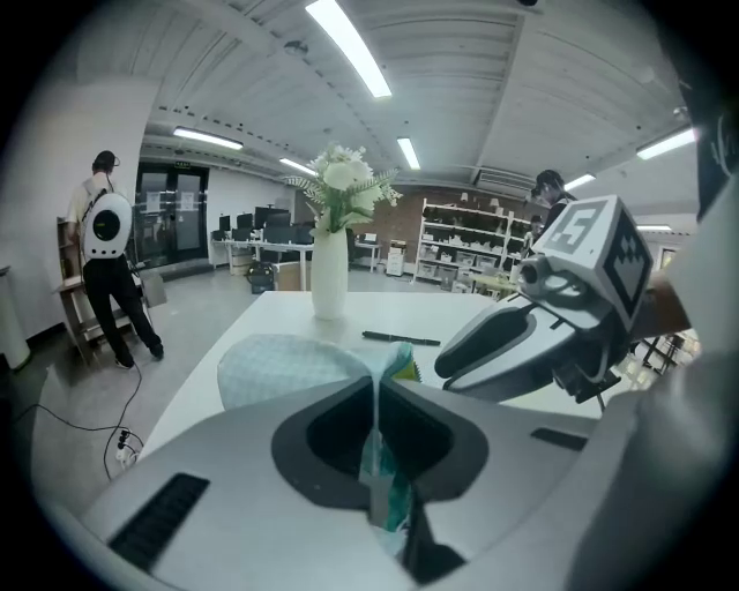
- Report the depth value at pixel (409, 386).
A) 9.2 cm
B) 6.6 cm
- A
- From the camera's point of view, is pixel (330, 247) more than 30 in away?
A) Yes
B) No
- B
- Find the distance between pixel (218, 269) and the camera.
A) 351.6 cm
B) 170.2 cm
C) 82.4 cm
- A
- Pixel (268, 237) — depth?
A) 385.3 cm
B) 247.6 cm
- B
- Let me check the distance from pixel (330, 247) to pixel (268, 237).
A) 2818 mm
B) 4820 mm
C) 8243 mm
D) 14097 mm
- A
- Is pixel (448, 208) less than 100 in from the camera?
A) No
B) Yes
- A
